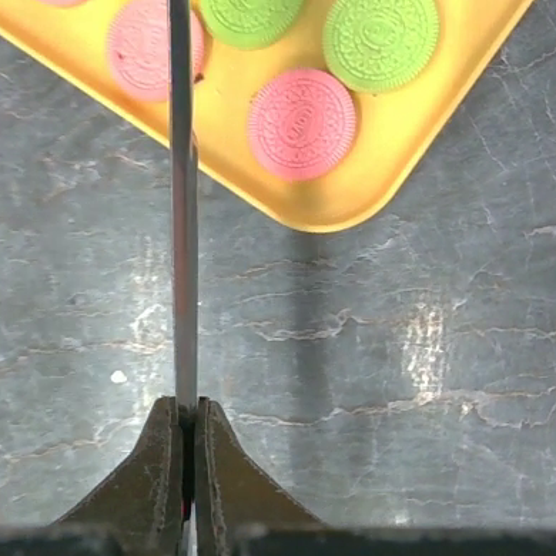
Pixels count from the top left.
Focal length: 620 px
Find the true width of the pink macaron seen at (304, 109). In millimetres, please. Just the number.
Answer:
44
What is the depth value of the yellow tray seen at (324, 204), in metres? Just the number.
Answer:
0.257
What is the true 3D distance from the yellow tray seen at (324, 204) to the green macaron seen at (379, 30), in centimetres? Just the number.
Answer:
6.9
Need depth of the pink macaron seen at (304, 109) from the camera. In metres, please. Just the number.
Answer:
0.249
